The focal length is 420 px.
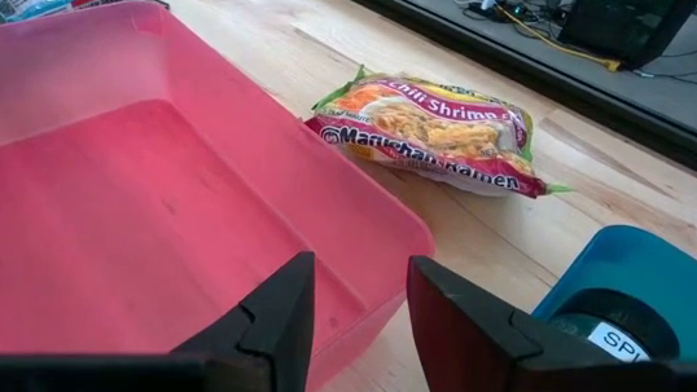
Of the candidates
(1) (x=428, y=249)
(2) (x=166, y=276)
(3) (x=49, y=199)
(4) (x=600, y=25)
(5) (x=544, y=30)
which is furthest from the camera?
(5) (x=544, y=30)

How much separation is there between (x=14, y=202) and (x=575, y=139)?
38.6 centimetres

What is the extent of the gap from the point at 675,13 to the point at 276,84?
2.73 meters

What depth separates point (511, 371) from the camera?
0.194ft

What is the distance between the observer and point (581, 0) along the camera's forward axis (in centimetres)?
250.3

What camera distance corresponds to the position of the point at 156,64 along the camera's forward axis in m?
0.29

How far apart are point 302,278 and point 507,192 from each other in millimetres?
169

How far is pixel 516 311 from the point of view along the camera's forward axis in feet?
0.24

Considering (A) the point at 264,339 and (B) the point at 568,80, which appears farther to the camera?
(B) the point at 568,80

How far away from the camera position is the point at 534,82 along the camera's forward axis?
382 millimetres

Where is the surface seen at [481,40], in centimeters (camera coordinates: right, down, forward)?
(12.3, -14.4, 40.0)

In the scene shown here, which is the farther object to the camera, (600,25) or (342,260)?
(600,25)

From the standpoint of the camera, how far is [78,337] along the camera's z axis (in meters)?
0.18

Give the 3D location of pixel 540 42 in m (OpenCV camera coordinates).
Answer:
(1.160, -0.932, 2.623)

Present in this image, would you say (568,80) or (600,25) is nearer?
(568,80)

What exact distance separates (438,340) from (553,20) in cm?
323.9

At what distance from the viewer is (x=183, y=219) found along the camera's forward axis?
0.23 m

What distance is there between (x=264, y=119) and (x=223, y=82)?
0.04 metres

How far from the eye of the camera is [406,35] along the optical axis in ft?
1.40

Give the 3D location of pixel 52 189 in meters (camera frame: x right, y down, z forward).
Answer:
(-0.172, -0.004, 0.234)

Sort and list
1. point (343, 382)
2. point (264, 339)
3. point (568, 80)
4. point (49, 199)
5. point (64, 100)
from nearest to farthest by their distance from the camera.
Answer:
point (264, 339)
point (343, 382)
point (49, 199)
point (64, 100)
point (568, 80)

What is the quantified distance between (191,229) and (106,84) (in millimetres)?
130

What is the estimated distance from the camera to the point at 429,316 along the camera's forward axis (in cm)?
8.7
